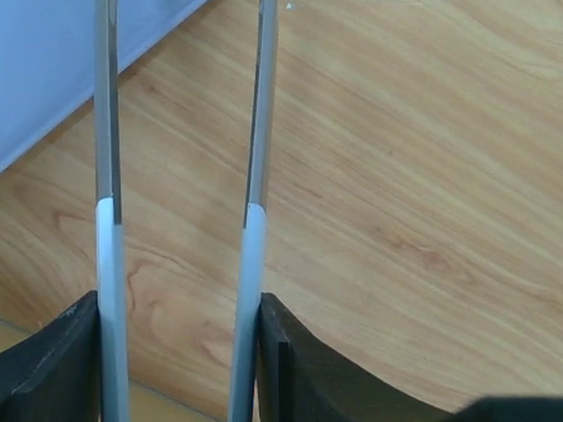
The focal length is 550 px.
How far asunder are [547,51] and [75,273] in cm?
22.4

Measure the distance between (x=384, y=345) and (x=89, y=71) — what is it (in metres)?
0.177

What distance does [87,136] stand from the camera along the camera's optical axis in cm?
22.2

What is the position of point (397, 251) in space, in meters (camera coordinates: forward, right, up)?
(0.253, 0.050, -0.018)

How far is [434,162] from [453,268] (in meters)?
0.049

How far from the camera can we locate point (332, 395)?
0.257 ft

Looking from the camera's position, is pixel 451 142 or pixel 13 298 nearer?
pixel 13 298

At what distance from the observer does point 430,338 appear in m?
0.261

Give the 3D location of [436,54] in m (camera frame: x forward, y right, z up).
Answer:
(0.244, 0.064, 0.066)

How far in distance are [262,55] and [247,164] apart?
4.5 centimetres

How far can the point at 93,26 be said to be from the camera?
0.213 metres

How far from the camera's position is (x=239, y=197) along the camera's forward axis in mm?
237

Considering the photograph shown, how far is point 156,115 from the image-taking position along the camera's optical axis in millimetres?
227

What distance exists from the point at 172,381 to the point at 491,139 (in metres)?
0.177

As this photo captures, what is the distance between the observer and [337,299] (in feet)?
0.823

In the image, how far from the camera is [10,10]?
207mm

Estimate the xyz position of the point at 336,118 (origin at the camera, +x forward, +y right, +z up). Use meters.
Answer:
(0.240, 0.022, 0.039)

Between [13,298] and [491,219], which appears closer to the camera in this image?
[13,298]

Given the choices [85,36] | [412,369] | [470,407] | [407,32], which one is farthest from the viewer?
[412,369]

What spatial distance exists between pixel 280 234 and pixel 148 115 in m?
0.077

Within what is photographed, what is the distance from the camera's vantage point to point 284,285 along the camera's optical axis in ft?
0.806

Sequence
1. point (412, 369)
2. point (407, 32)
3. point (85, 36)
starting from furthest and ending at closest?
point (412, 369)
point (407, 32)
point (85, 36)

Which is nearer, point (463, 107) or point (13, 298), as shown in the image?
point (13, 298)
